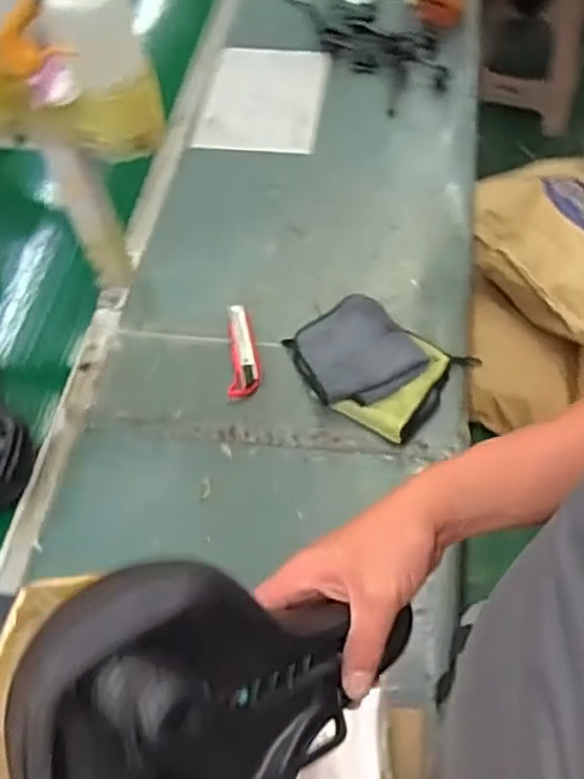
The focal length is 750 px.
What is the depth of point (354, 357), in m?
1.000
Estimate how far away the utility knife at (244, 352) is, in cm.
103.1
